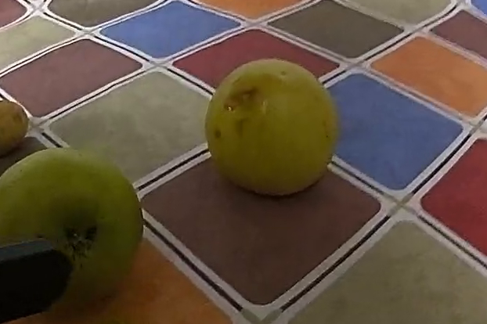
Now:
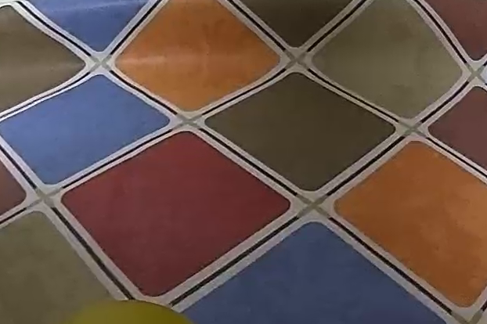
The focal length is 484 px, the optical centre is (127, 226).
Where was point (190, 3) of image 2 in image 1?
out of view
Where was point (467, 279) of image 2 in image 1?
[469, 106]
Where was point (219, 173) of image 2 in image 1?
[284, 50]
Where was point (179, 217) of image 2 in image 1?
hidden
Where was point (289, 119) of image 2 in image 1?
[327, 23]
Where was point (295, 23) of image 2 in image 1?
out of view
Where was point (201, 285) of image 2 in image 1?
hidden
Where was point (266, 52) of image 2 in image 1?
out of view
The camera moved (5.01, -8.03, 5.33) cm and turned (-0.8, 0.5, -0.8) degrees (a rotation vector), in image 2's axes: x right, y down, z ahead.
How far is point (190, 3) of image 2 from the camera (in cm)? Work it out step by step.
Same point in image 1: out of view, so can't triangulate
Depth ~ 23.6 cm
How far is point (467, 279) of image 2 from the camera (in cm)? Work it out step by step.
Same point in image 1: (469, 106)
Lens distortion: too large to triangulate
Depth ~ 14.2 cm
